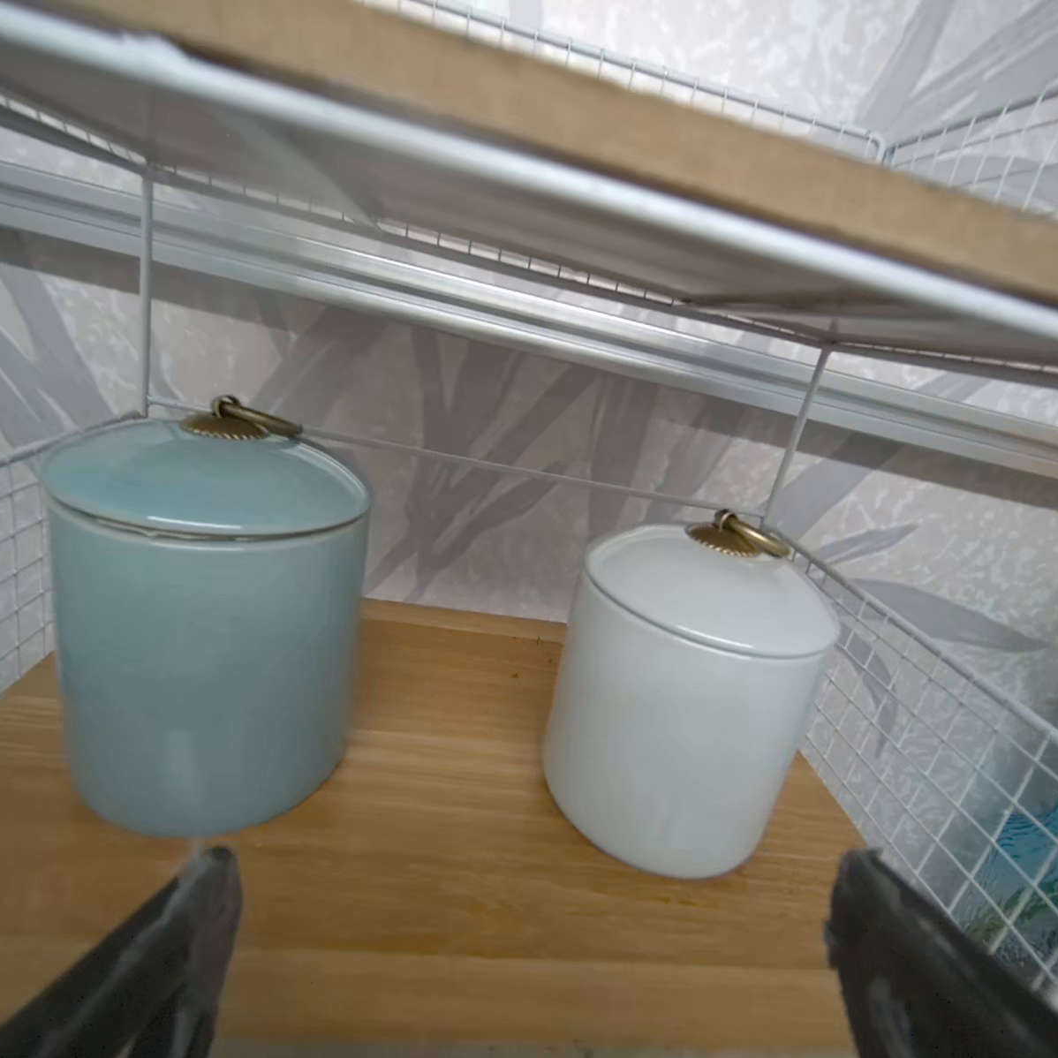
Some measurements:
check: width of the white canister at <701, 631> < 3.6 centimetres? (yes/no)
no

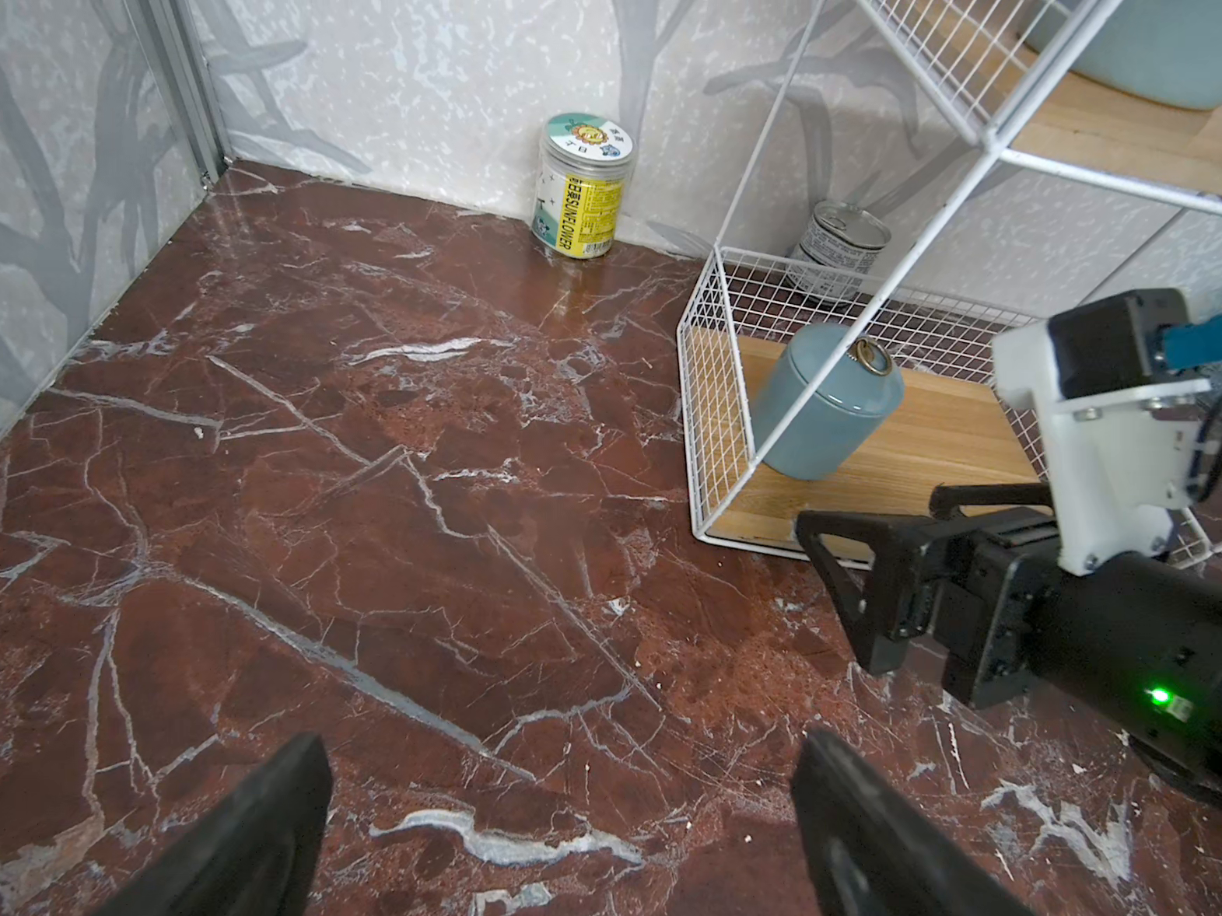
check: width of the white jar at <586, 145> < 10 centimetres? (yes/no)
yes

